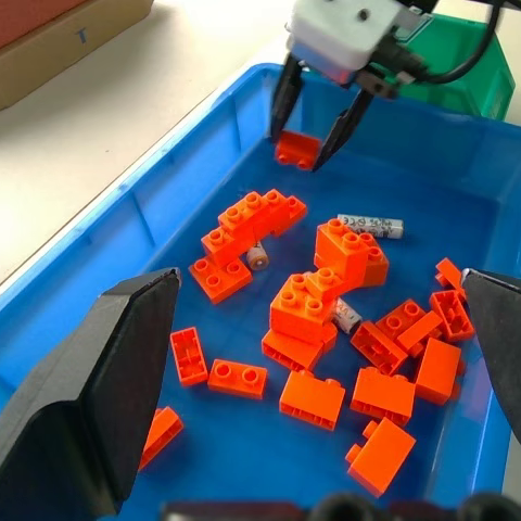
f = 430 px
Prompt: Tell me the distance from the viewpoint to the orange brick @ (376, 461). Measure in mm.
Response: approx. 191 mm

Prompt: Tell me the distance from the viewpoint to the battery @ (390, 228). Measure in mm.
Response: approx. 286 mm

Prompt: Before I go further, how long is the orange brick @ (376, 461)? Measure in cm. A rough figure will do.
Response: approx. 3 cm

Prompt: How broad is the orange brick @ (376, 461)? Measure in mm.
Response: approx. 17 mm

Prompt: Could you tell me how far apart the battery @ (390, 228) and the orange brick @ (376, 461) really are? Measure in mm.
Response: approx. 150 mm

